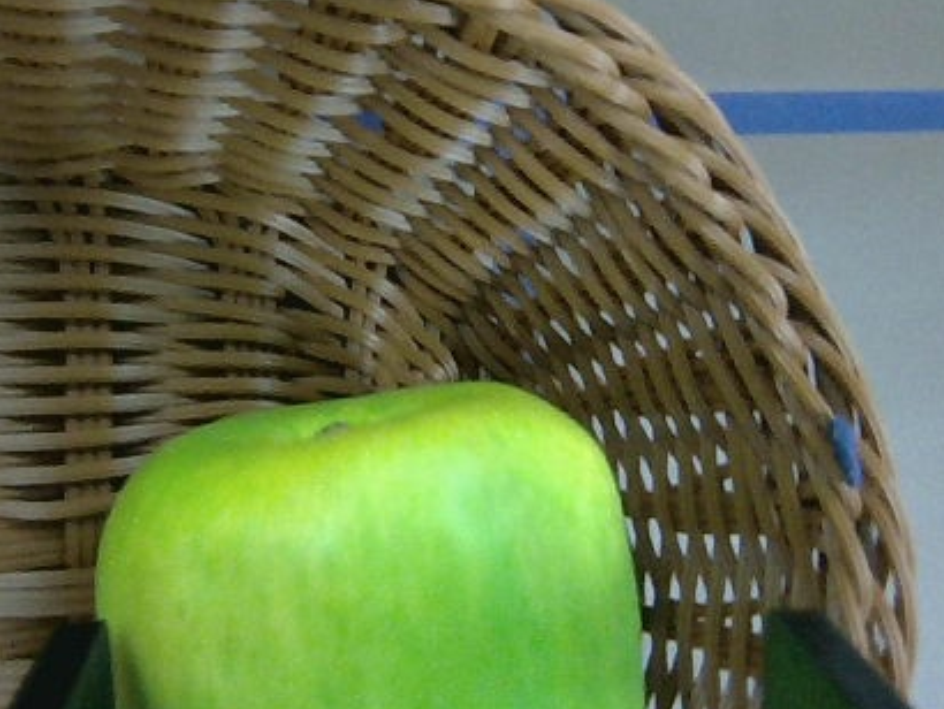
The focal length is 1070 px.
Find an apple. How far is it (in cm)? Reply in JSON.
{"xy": [371, 597], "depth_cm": 14.9}
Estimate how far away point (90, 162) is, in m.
0.200
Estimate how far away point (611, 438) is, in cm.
20.9
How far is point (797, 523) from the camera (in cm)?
18.4
